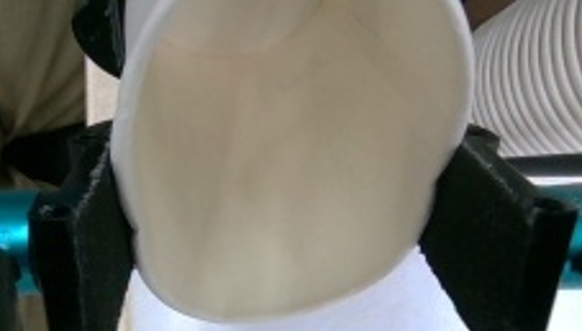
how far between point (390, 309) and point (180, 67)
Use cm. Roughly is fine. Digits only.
14
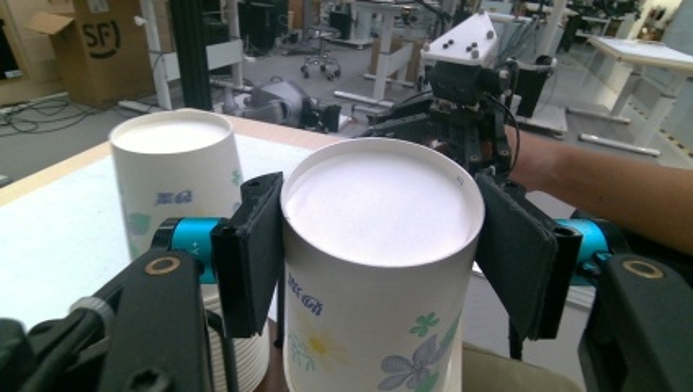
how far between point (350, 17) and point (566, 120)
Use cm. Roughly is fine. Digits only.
285
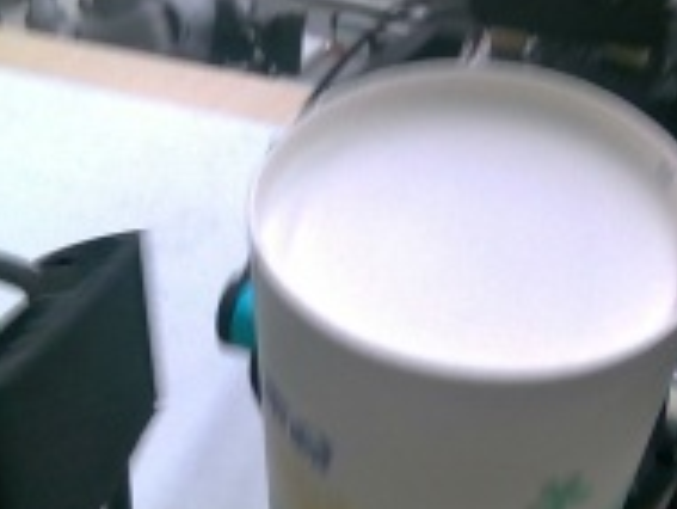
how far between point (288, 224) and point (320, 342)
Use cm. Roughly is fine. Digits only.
2
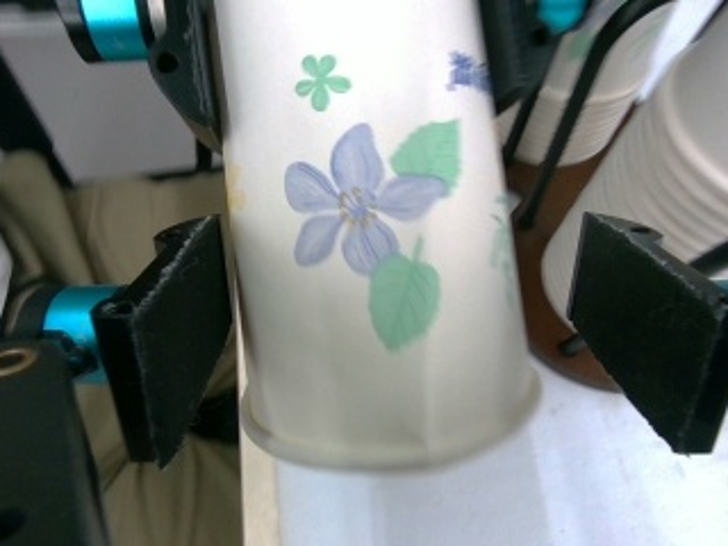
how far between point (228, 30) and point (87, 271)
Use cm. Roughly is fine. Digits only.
29
